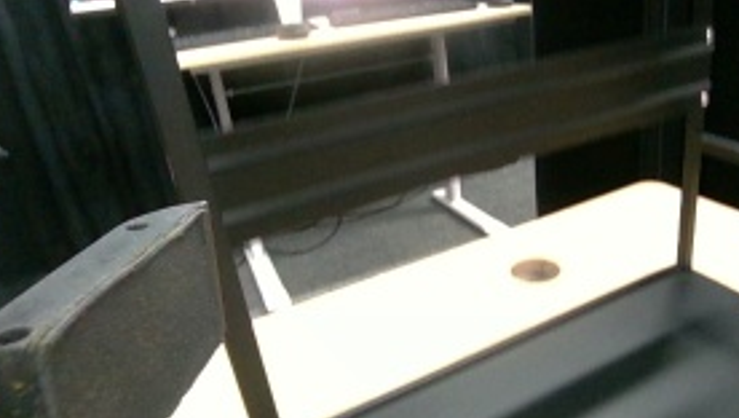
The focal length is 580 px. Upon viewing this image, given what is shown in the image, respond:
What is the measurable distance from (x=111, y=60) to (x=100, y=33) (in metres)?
0.090

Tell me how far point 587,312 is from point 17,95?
2080mm

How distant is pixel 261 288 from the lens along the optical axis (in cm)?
204.4

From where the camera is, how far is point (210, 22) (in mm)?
2027

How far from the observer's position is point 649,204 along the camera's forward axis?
52.6 cm

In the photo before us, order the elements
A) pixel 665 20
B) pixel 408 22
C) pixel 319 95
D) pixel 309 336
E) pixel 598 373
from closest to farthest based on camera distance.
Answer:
pixel 598 373 < pixel 309 336 < pixel 665 20 < pixel 408 22 < pixel 319 95

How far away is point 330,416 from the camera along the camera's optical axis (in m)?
0.339

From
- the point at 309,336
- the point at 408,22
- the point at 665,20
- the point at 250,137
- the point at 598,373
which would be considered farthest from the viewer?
the point at 408,22

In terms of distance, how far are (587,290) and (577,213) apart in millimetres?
137

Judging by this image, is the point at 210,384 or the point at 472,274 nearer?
the point at 210,384

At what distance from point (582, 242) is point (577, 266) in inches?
1.56

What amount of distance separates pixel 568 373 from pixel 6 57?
2098mm

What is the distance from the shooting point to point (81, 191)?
84.83 inches

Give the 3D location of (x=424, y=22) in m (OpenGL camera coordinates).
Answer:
(0.168, 0.562, -1.731)

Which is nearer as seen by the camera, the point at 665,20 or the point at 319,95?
the point at 665,20

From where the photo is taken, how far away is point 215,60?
1.553m

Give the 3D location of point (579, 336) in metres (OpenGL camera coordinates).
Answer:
(0.133, -0.080, -0.356)

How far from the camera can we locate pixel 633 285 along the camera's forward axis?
1.279ft

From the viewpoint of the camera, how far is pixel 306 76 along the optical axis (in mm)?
2151

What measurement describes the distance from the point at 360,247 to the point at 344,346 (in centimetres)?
187.4

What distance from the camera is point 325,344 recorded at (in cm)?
40.4

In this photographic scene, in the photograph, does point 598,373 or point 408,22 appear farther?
point 408,22

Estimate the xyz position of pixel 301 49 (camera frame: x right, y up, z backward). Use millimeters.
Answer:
(-179, 430, -1587)
